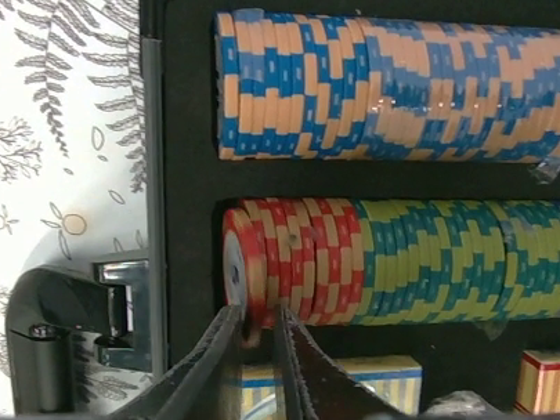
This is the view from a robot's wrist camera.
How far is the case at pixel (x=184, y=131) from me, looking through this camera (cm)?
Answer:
That's 15.3 centimeters.
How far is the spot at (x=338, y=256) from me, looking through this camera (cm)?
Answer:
That's 15.0 centimeters.
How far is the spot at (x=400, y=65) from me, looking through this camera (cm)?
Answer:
That's 14.4 centimeters.
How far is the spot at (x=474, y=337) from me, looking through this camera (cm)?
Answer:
That's 18.0 centimeters.
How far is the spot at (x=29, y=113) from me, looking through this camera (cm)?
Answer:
That's 19.3 centimeters.
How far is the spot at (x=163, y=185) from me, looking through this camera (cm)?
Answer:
That's 15.4 centimeters.
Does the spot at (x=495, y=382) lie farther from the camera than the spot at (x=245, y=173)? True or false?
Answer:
True
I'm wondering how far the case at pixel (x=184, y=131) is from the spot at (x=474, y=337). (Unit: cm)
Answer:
roughly 11.6 centimeters
